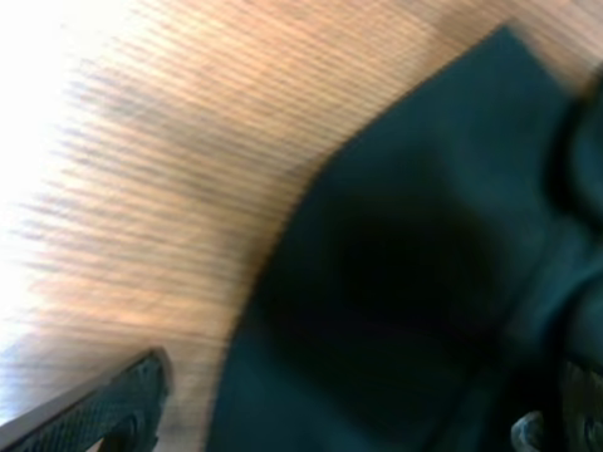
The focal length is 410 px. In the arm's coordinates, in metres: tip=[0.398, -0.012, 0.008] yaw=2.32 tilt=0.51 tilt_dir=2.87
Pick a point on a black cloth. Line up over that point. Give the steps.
Black cloth: pixel (521, 201)
Where the gripper would land: (332, 340)
Error right in the image ≈ 0.059 m
Error up in the image ≈ 0.035 m
Image right, in the arm's axes = (cos(yaw), sin(yaw)) = (cos(2.32), sin(2.32)) = (-0.681, 0.732)
Image up, in the arm's axes = (-sin(yaw), cos(yaw)) = (-0.732, -0.681)
Move = error right × image right + error up × image up = 0.059 × (-0.681, 0.732) + 0.035 × (-0.732, -0.681) = (-0.066, 0.019) m
New position = tip + move = (0.398, -0.012) + (-0.066, 0.019) = (0.332, 0.007) m
Length of the move = √((-0.066)² + 0.019²) = 0.069 m
Already lined up (within 0.02 m)? 0.069 ≥ 0.02, so no
